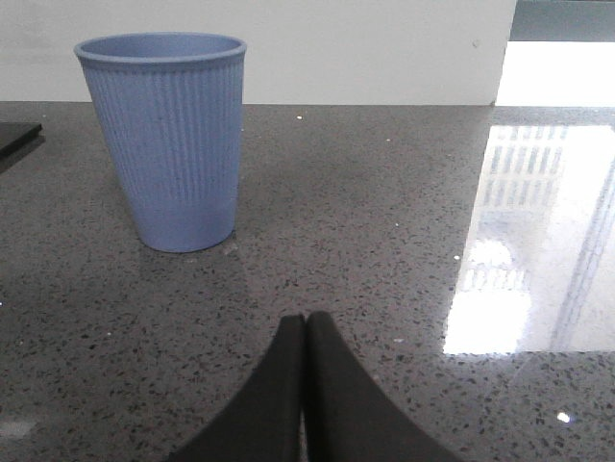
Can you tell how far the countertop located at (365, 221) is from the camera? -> 30.7 cm.
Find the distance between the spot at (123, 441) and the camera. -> 16.5 cm.
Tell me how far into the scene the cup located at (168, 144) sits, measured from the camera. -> 22.0 cm.
